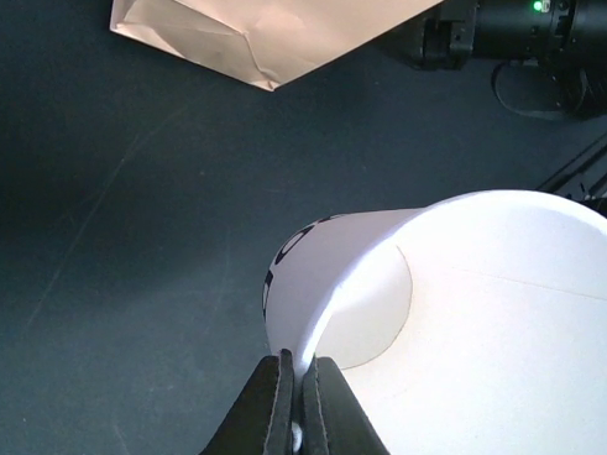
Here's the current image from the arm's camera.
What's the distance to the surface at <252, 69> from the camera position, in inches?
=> It's roughly 11.8 inches from the lens.
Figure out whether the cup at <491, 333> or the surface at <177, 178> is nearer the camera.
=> Looks like the cup at <491, 333>.
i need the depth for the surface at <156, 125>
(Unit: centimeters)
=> Around 28.4 centimeters.
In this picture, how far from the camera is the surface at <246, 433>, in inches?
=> Approximately 2.4 inches.
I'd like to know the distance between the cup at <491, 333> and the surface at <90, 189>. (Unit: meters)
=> Close to 0.212 meters.
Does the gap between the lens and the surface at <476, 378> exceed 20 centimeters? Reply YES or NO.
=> NO.
